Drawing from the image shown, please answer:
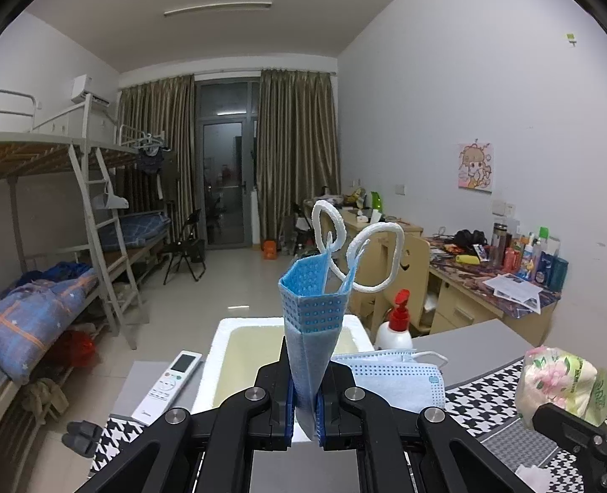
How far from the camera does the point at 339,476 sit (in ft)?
0.652

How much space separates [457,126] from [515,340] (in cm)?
147.6

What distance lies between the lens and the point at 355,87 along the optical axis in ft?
9.398

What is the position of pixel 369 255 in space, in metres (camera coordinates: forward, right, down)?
(1.816, 0.476, 0.060)

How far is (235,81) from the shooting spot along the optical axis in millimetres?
3226

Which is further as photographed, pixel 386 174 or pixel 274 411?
pixel 386 174

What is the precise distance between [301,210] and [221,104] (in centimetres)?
204.5

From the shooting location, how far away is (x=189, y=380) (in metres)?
0.383

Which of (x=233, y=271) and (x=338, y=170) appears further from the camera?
(x=338, y=170)

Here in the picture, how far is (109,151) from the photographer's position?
168.7 cm

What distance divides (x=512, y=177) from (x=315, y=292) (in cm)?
152.7

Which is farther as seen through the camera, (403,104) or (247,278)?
(247,278)

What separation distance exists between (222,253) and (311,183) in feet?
5.423

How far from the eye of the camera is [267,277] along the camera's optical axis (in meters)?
2.794

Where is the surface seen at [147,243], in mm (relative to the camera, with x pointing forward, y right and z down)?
(2548, -1762, -80)

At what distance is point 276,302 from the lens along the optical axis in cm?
226.2

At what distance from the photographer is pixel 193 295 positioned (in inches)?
91.29

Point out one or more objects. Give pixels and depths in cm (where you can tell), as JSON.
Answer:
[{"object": "pack", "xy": [562, 383]}, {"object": "box", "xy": [226, 362], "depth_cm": 23.7}, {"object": "white remote", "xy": [167, 383], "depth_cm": 34.5}]
